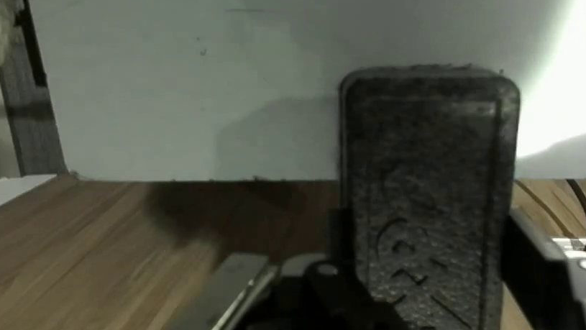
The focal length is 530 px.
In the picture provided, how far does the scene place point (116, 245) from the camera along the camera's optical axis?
88.1cm

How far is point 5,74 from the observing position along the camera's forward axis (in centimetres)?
134.0

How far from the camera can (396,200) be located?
153 millimetres

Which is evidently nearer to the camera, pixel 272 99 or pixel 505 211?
pixel 505 211

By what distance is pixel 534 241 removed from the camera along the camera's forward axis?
13.7 cm

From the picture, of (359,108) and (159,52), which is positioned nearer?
(359,108)

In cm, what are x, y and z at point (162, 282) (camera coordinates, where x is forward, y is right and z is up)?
(73.9, -17.8, -16.2)

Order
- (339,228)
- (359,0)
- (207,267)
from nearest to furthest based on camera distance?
(339,228) < (359,0) < (207,267)

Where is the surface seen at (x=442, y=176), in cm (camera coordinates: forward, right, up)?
(14.9, 4.3, -0.3)

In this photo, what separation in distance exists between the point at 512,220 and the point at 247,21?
12.6 centimetres

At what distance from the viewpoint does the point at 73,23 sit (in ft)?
0.75

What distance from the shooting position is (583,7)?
0.19m

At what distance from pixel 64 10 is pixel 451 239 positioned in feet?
0.59

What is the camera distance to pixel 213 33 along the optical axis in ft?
0.71

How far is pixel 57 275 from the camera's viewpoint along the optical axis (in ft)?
2.60

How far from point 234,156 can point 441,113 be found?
4.29 inches

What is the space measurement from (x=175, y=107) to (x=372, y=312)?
15.7 centimetres

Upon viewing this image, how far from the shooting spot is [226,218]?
953 millimetres

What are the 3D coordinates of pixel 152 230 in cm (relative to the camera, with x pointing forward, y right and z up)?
(93.1, -24.1, -11.4)

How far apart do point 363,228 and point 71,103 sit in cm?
15.0

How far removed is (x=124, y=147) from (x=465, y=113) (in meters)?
0.15

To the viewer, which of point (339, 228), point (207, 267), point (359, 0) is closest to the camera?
point (339, 228)
